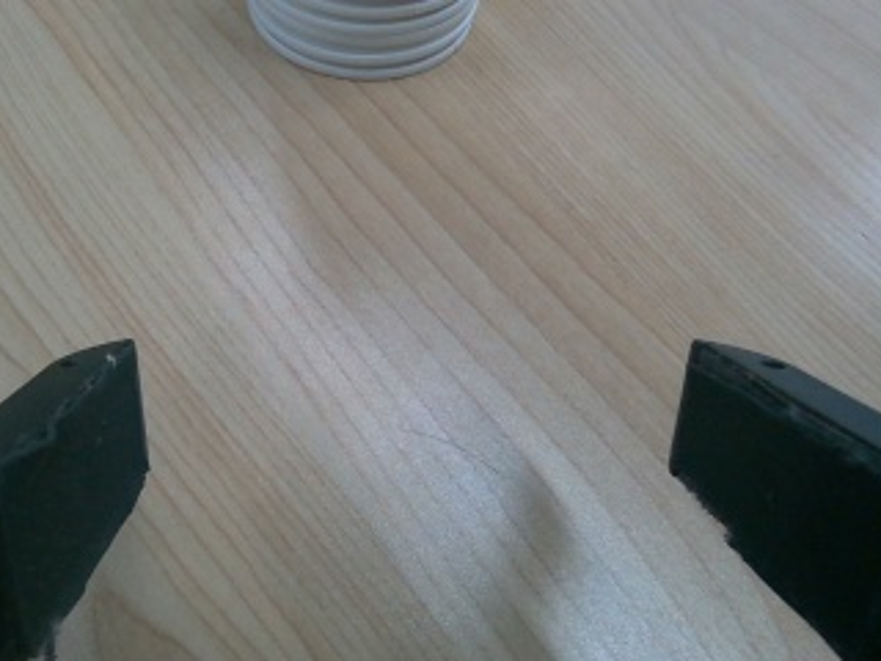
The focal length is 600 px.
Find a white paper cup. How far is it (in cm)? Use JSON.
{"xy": [364, 39], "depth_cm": 16.7}
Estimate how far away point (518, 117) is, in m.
0.175
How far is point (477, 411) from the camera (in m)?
0.135
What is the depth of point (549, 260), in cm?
15.3
